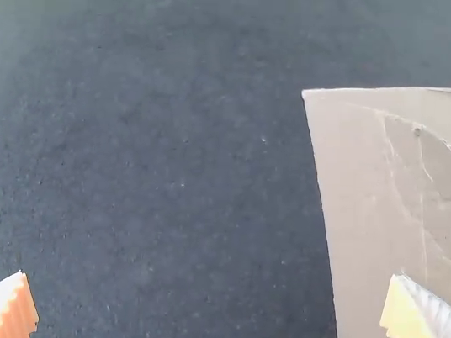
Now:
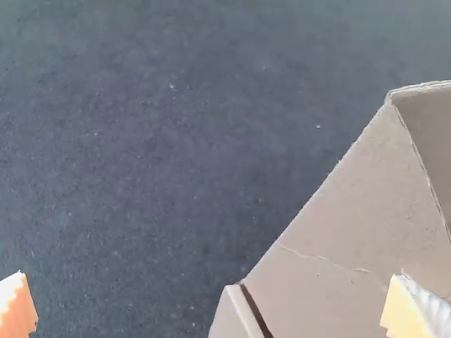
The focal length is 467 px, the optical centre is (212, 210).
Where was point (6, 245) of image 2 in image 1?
[78, 294]
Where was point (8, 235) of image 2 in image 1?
[82, 284]
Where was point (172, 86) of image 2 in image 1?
[263, 138]
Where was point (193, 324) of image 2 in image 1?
out of view
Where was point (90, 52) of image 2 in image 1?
[178, 92]
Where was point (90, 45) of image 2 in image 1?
[178, 85]
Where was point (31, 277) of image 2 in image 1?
[103, 330]
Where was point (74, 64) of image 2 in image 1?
[160, 103]
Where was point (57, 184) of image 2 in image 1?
[138, 235]
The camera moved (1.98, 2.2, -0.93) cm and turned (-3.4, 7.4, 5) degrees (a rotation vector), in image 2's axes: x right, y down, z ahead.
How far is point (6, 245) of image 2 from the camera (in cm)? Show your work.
Same point in image 1: (78, 294)
Lens distortion: too large to triangulate
Estimated depth ≈ 27.2 cm
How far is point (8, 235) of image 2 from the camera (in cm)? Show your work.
Same point in image 1: (82, 284)
Lens distortion: too large to triangulate
Estimated depth ≈ 27.5 cm
